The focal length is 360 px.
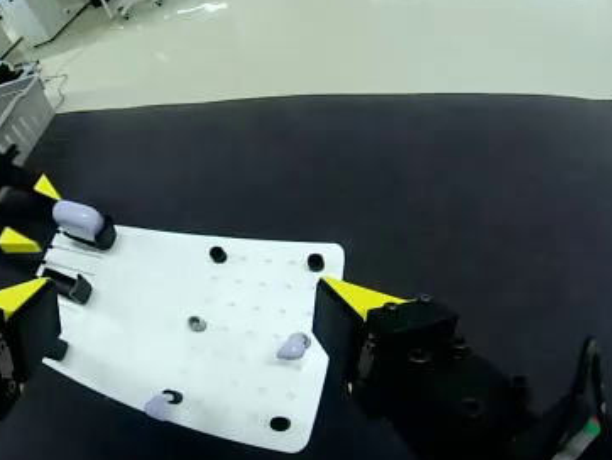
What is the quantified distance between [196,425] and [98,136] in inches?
15.14

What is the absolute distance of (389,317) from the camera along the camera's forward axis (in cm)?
8.2

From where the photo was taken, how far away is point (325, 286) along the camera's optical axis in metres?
0.110

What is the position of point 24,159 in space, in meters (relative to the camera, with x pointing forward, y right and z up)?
(0.406, -0.415, 0.092)

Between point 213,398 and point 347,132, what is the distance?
0.266 metres

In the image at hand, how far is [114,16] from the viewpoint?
97.62 inches

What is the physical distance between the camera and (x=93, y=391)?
0.781ft

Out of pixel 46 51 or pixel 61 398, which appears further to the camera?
pixel 46 51

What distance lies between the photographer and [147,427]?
22.4 cm

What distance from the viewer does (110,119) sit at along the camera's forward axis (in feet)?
1.384

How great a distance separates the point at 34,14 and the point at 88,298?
3.730m

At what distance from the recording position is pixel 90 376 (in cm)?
24.3

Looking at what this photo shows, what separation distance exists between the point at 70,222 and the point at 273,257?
18.3 cm

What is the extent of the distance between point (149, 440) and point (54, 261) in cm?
21.4

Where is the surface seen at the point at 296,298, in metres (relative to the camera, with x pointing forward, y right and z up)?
(0.267, -0.005, -0.051)

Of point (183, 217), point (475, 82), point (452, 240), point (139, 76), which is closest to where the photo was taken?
point (452, 240)

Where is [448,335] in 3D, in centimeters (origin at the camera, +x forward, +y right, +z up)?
(8.2, 3.7, -2.7)

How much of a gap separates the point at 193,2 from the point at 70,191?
2629 mm

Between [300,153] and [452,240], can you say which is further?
[300,153]

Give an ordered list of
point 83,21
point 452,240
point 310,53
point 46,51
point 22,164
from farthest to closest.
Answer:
point 83,21 → point 46,51 → point 310,53 → point 22,164 → point 452,240

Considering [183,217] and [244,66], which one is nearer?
[183,217]

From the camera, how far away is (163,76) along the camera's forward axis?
1.781m

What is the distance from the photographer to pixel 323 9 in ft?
6.174
